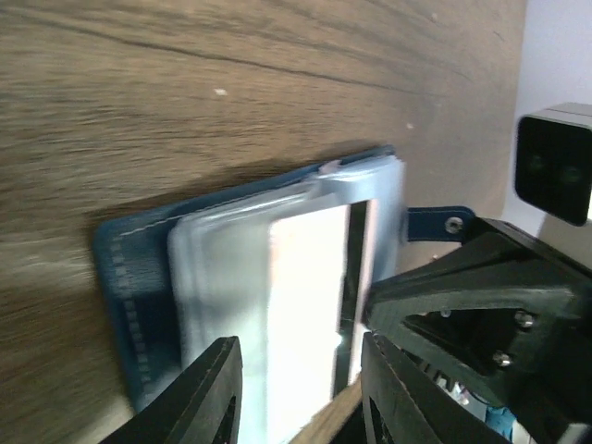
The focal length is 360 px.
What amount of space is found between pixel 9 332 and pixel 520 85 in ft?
2.416

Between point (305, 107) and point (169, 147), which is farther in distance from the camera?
point (305, 107)

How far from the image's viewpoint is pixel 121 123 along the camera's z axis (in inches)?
3.21

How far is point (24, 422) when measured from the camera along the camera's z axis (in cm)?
7.3

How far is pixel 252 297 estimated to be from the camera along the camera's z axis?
0.354 feet

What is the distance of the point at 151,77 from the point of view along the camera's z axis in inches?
3.37

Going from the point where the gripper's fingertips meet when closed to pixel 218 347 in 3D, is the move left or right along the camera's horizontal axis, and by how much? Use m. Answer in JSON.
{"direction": "left", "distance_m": 0.019}

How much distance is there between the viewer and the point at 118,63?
7.9cm

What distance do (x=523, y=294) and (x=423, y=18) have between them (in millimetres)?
175

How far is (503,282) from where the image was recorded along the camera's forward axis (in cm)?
14.2

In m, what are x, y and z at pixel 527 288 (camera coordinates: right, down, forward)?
(0.088, 0.024, 0.138)

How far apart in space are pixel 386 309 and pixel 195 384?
96 mm

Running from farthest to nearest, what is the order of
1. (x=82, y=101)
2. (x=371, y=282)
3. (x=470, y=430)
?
(x=371, y=282)
(x=82, y=101)
(x=470, y=430)

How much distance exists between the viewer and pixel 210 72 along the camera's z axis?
0.099 meters

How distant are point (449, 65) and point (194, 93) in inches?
9.59

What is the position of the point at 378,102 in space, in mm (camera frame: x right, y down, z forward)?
(41, -63, 185)

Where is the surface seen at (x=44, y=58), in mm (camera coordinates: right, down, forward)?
(-49, -32, 68)

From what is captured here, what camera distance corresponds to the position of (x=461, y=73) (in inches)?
11.94

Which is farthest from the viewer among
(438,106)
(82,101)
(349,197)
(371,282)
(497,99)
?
(497,99)

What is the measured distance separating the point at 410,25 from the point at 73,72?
0.629ft

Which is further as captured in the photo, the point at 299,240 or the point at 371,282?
the point at 371,282

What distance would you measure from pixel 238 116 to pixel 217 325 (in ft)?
0.203

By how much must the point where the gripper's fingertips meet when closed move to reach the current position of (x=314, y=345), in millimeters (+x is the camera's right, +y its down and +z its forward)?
(5, 10, 38)

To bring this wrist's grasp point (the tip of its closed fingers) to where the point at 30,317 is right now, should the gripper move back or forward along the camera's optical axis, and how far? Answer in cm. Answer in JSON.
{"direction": "back", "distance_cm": 2.3}

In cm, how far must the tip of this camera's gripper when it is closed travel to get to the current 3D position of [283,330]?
2.5

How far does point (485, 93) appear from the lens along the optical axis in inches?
15.24
